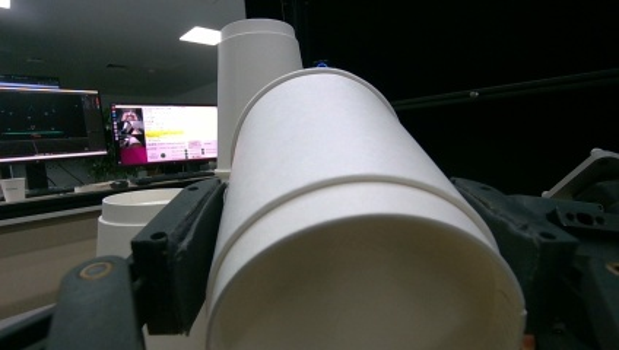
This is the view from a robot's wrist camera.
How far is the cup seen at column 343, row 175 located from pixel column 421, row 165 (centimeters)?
~2.1 centimetres
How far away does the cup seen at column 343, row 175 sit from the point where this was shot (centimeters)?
~6.2 centimetres
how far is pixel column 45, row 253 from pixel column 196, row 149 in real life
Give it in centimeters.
~98.0 centimetres
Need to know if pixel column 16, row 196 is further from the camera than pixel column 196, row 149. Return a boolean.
false
